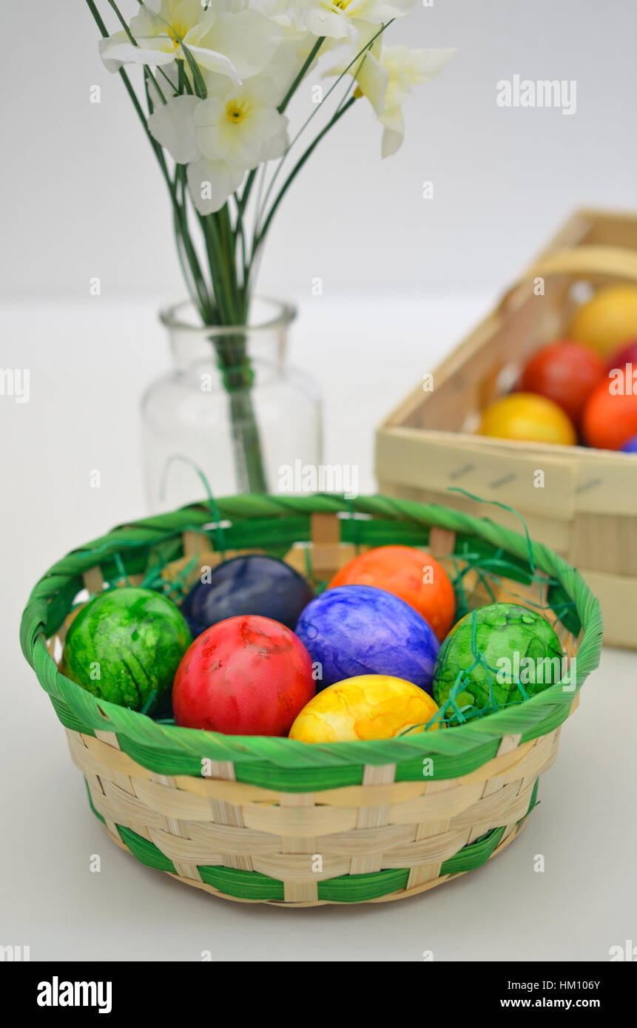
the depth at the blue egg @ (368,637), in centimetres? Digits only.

62.3

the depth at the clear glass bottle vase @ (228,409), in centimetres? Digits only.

77.2

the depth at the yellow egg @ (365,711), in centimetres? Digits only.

58.3

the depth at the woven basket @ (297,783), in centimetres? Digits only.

54.7

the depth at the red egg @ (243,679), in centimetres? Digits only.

58.9

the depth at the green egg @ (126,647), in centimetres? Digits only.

61.6

